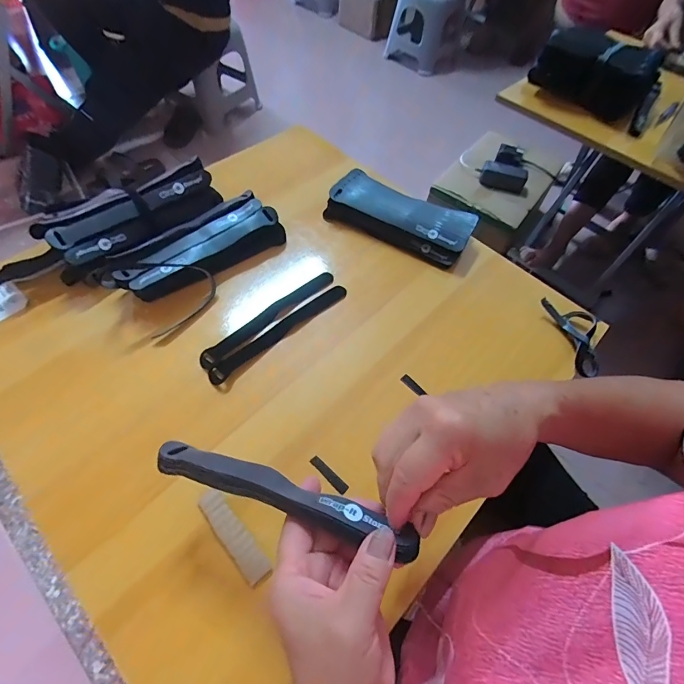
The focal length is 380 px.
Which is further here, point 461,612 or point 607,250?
point 607,250

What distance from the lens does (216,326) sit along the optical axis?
44.7cm

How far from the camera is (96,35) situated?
1.35 m

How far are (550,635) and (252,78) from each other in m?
1.87

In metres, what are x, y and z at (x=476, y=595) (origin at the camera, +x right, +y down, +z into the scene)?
(0.097, 0.182, 0.273)

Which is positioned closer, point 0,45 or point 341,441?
point 341,441

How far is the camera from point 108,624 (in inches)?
11.59

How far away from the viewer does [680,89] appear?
2.844 ft

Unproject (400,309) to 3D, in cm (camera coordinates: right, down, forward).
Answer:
(7.6, -4.1, 48.9)

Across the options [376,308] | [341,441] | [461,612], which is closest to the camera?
[461,612]

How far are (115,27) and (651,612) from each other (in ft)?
6.43

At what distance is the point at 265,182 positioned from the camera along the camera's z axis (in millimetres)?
571

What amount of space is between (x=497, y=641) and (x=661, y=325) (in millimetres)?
1190

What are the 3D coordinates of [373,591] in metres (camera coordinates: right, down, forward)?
(0.017, 0.137, 0.208)

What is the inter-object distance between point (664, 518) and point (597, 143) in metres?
0.78

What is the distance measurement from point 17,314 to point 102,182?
1060 mm

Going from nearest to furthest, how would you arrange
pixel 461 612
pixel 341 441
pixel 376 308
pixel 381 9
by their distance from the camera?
pixel 461 612 < pixel 341 441 < pixel 376 308 < pixel 381 9

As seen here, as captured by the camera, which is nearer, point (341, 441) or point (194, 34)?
point (341, 441)

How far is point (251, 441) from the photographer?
37.3cm

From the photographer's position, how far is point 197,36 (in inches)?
54.47

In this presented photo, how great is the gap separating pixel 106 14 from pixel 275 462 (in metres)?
1.72

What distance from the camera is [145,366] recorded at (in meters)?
0.42

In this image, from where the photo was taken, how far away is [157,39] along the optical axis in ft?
4.60
